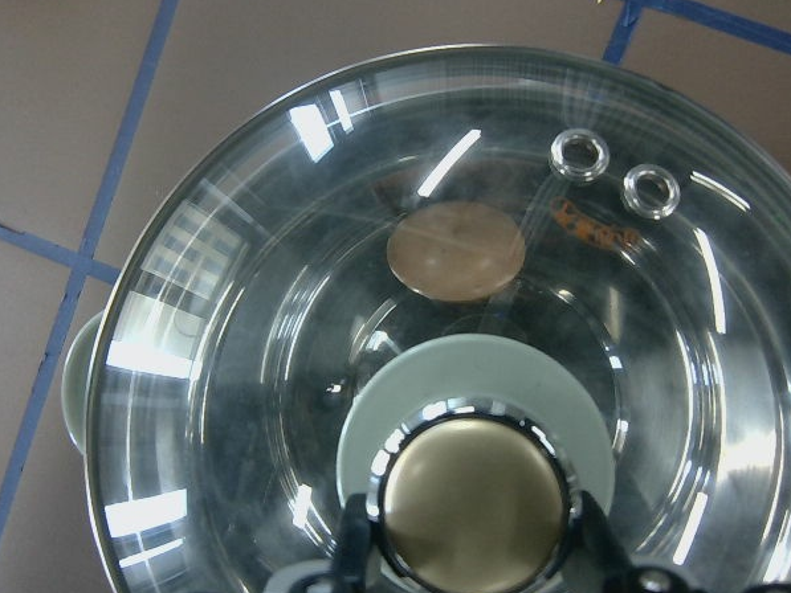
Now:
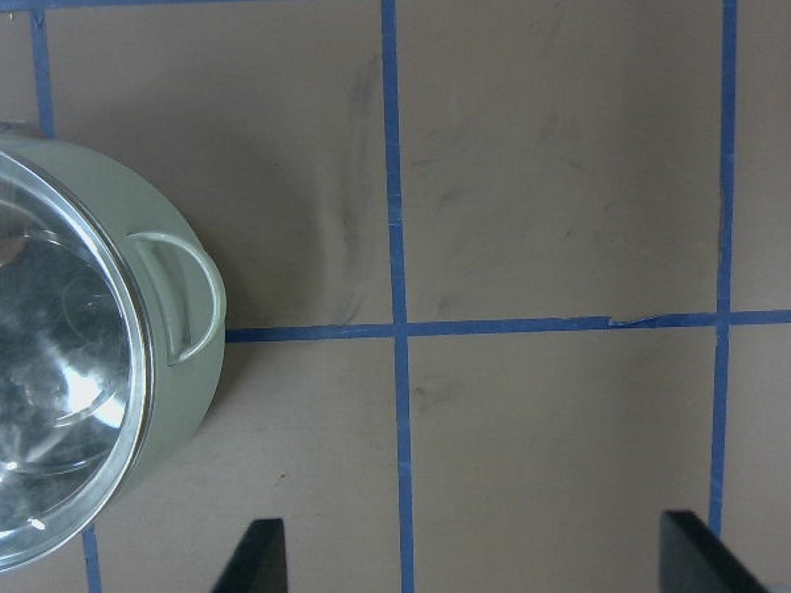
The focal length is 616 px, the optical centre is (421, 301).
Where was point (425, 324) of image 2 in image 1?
out of view
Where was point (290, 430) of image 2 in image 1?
out of view
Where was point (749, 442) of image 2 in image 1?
out of view
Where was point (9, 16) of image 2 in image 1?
out of view
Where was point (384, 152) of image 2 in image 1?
out of view
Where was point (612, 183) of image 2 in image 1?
out of view
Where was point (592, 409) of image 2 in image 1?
out of view
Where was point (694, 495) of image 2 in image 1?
out of view
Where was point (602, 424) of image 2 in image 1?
out of view
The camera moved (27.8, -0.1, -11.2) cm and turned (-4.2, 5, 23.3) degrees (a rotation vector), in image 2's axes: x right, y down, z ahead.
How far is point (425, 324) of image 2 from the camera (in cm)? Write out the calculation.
In image 1: out of view, so can't triangulate
Estimated depth ≈ 45.2 cm
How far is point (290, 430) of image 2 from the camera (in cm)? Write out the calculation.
In image 1: out of view, so can't triangulate
Estimated depth ≈ 46.2 cm
